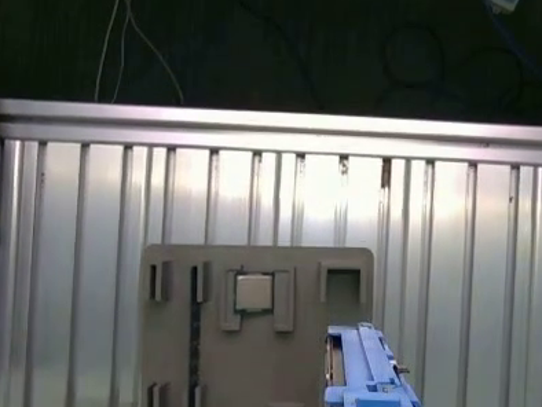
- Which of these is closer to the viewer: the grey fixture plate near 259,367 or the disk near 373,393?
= disk
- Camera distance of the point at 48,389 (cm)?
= 51.5
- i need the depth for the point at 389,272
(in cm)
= 49.4
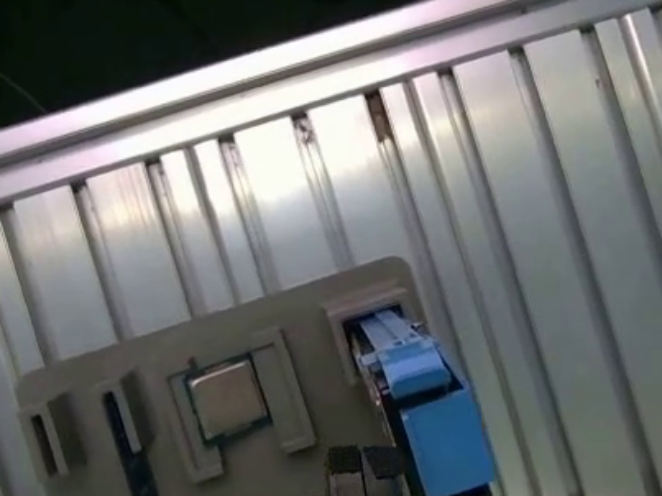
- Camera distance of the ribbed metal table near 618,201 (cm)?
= 34.6
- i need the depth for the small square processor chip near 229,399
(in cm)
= 32.1
